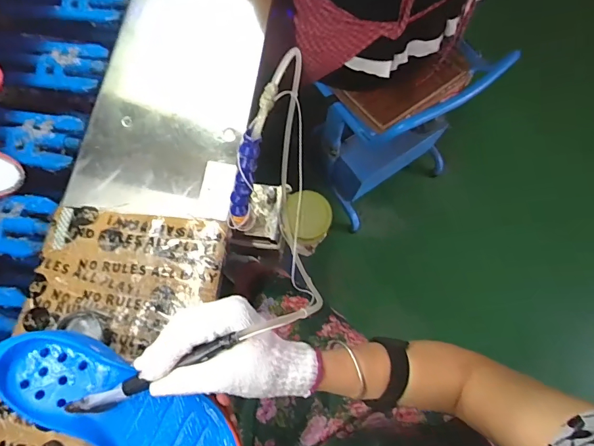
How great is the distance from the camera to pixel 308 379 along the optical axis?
369 mm

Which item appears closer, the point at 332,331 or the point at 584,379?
the point at 332,331

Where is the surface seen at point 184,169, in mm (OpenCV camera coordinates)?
(-164, -78, 583)

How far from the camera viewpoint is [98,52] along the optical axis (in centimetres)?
67.9

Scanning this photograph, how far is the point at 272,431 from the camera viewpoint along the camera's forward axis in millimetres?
581

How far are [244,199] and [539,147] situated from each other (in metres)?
1.261

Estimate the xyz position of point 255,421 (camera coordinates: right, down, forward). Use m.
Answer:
(-0.060, 0.289, 0.587)

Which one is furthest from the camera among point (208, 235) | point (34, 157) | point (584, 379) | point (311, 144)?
point (584, 379)

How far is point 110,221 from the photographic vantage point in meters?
0.554

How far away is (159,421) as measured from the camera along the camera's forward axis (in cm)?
38.7

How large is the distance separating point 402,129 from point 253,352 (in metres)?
0.614

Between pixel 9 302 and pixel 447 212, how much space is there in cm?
146.0

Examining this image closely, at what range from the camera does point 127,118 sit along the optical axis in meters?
0.603

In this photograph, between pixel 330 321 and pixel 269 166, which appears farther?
pixel 330 321

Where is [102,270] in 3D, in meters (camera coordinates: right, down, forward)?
(-0.260, 0.064, 0.536)

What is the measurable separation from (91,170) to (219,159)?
0.603ft

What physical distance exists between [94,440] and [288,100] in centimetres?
44.4

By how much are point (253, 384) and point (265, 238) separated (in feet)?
0.962

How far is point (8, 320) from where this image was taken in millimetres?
549

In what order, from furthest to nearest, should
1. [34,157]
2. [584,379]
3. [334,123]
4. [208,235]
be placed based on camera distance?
[584,379]
[334,123]
[34,157]
[208,235]

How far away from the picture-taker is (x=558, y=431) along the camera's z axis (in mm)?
290

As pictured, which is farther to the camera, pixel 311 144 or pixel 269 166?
pixel 311 144

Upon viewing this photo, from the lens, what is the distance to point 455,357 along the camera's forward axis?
0.427 metres
